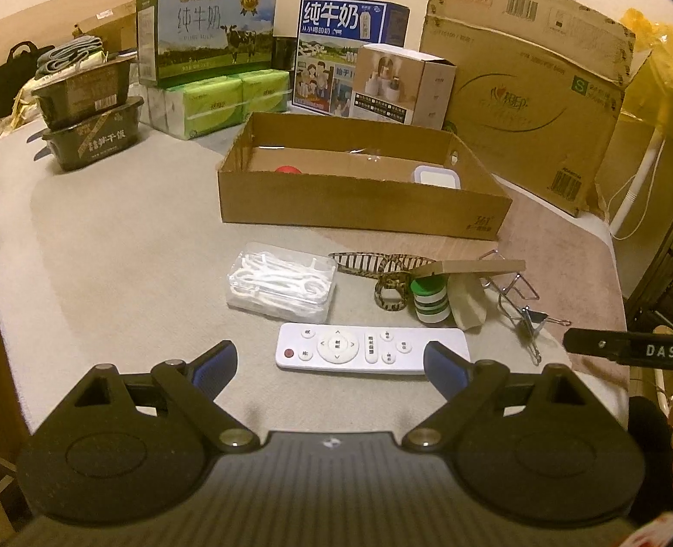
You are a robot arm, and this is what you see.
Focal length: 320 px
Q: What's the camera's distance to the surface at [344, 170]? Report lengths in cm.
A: 45.4
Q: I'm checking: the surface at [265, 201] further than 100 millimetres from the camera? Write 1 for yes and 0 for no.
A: 1
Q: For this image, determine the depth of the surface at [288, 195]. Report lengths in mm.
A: 314
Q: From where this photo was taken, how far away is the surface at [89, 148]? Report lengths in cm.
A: 39.8
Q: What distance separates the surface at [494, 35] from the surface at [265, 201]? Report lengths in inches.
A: 19.4
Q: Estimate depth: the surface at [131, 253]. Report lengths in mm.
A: 281
